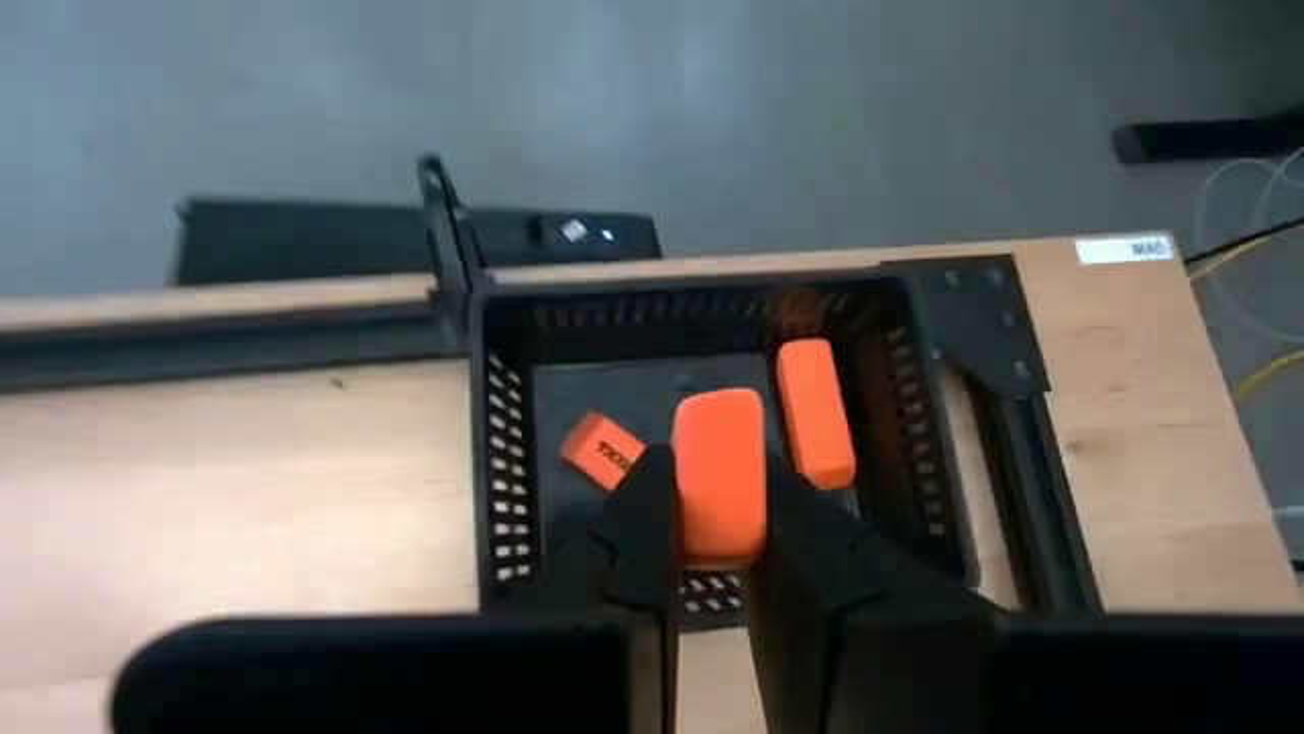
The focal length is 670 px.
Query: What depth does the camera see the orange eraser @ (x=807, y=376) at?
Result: Approximately 257 millimetres.
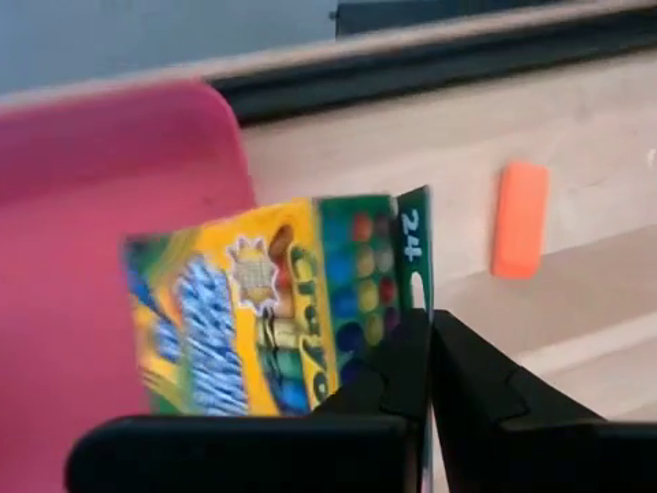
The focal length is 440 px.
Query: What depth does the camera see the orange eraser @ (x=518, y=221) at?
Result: Approximately 230 millimetres.
